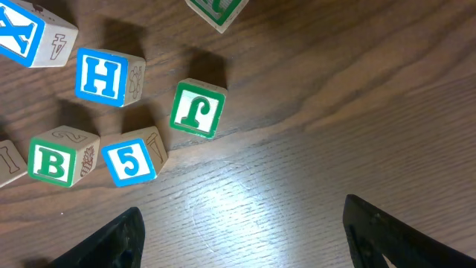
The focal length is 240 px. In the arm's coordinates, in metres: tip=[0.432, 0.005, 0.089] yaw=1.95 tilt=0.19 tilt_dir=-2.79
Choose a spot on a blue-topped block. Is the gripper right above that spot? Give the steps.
Blue-topped block: pixel (109, 71)
Going straight down, the gripper lands at: (235, 148)
Offset right in the image ≈ -0.075 m
Offset up in the image ≈ 0.058 m
Image right, in the arm's axes = (cos(yaw), sin(yaw)) = (cos(1.95), sin(1.95)) = (-0.370, 0.929)
Image up, in the arm's axes = (-sin(yaw), cos(yaw)) = (-0.929, -0.370)
Move = offset right × image right + offset up × image up = -0.075 × (-0.370, 0.929) + 0.058 × (-0.929, -0.370) = (-0.026, -0.091) m
Goal = tip + move = (0.432, 0.005) + (-0.026, -0.091) = (0.406, -0.086) m
Length of the move = √((-0.026)² + (-0.091)²) = 0.095 m
Lined up (within 0.02 m)? 0.095 ≥ 0.02, so no
